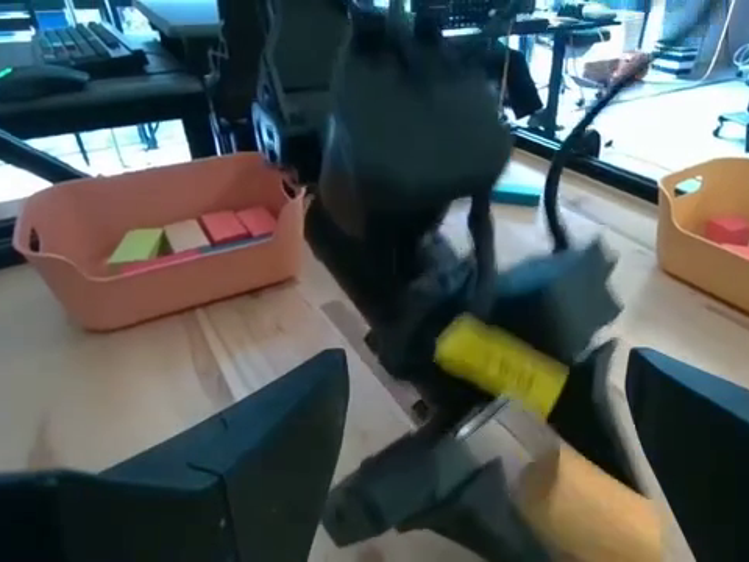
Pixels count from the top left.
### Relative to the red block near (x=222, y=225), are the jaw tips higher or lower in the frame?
lower

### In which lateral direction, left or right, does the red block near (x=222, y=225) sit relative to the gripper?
left

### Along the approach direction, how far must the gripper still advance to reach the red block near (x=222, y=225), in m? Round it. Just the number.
0.36

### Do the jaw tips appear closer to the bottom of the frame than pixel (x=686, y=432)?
no

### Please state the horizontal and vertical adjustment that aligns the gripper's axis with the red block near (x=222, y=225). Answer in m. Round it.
left: 0.22 / down: 0.06

